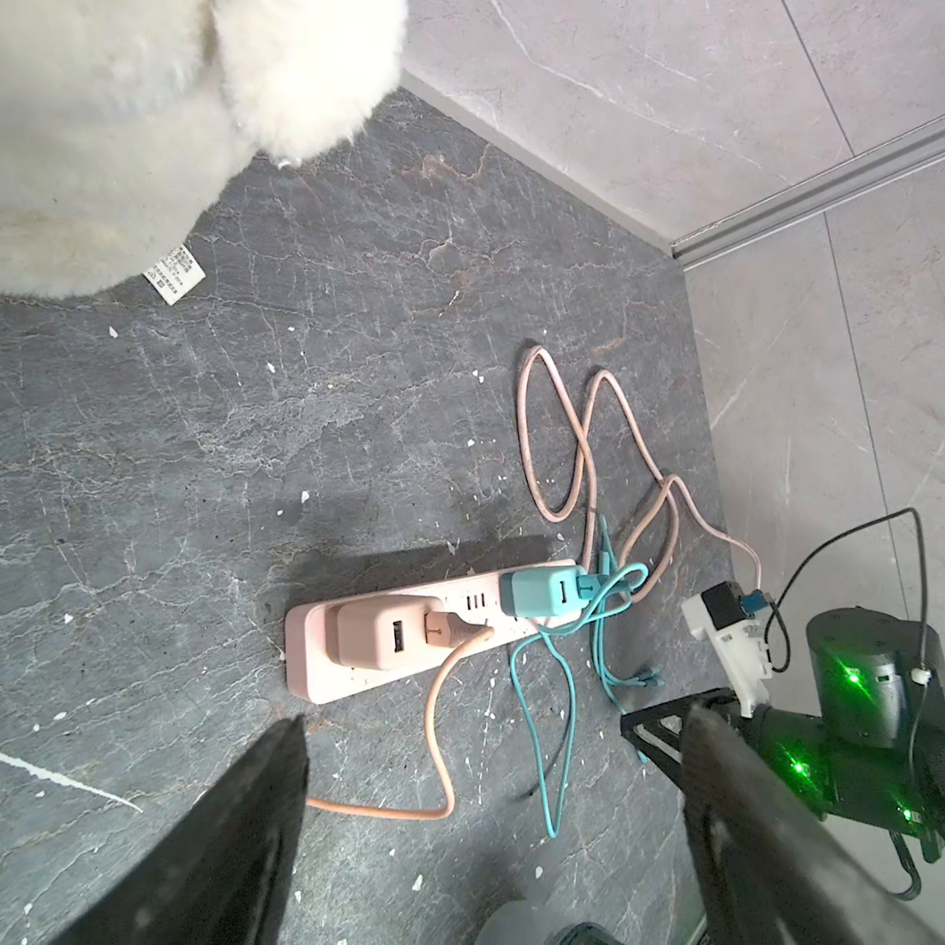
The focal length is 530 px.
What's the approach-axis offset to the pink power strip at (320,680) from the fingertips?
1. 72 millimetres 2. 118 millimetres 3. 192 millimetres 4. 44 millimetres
2
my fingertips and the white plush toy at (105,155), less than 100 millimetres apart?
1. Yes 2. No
2
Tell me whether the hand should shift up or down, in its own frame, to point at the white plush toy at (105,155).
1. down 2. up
2
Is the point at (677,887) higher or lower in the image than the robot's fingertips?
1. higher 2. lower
2
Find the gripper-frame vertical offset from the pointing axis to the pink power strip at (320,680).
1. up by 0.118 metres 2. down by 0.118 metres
2
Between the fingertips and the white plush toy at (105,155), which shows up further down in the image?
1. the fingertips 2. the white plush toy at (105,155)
1
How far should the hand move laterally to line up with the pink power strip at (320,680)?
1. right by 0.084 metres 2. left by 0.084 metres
2
